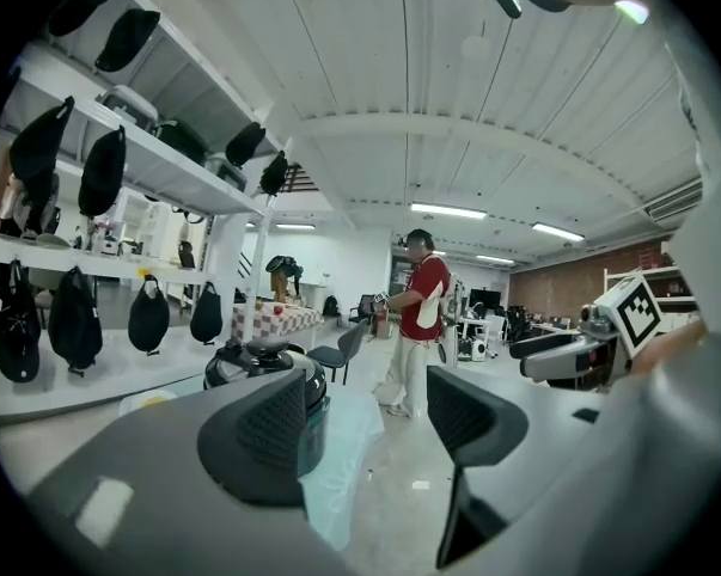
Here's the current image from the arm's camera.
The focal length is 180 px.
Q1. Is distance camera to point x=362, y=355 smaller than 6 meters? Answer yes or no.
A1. yes

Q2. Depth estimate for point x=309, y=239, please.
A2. about 4.85 meters

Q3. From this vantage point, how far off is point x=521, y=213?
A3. about 2.57 meters

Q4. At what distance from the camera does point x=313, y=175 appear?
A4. about 2.44 meters

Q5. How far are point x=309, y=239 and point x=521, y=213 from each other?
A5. about 5.07 meters

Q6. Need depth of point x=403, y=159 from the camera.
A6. about 2.11 meters

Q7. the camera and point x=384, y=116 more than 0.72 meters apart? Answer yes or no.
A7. yes

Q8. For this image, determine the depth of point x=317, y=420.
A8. about 0.29 meters

